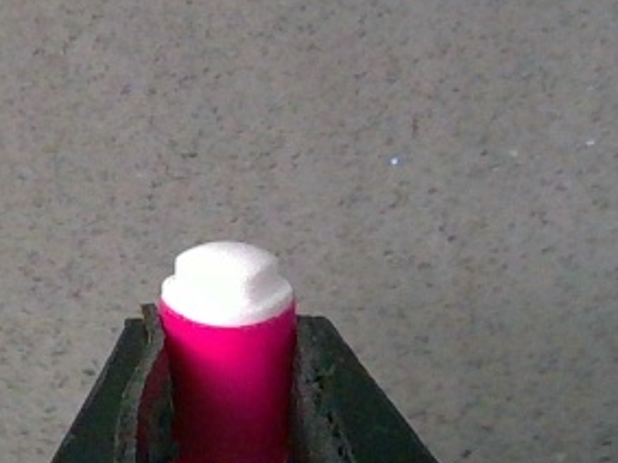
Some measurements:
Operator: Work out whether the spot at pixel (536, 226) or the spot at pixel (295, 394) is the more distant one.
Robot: spot at pixel (536, 226)
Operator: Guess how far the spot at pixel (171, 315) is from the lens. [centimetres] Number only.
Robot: 9.6
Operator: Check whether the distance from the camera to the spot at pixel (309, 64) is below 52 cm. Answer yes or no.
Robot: Yes
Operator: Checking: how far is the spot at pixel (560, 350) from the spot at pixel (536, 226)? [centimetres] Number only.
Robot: 4.8
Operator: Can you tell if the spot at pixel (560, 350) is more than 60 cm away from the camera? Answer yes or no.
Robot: No
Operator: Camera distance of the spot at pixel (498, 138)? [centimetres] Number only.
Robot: 36.0
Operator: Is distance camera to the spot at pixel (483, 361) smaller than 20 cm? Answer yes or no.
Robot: No
